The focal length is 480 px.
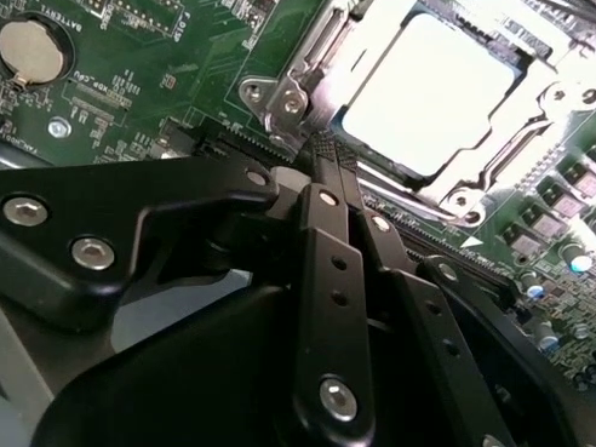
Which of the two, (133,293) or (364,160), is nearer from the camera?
(133,293)

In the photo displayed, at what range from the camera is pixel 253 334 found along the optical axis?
77 millimetres

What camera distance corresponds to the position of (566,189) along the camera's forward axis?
0.566 ft

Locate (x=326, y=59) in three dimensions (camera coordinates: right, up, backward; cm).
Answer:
(0.9, 5.0, -14.4)

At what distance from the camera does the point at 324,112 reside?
0.152 m

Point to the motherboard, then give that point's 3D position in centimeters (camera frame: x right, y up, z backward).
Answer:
[143,7], at (-4.7, 6.5, -14.1)

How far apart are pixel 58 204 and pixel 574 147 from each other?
163 millimetres

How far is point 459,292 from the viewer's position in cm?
11.2

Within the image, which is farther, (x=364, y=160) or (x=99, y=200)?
(x=364, y=160)

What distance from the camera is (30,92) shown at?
15.6cm

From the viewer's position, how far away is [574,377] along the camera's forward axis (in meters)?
0.234

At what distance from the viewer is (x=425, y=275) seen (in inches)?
4.57

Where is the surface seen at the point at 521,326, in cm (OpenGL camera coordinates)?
(9.8, -4.5, -21.5)

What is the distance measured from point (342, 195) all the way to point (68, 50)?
98 millimetres

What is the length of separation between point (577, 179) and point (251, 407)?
0.149 meters

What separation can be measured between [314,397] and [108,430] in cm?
2.5

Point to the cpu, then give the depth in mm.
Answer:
(433, 92), 147 mm

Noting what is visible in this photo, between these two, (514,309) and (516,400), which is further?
(514,309)

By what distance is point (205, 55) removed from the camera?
14.9cm
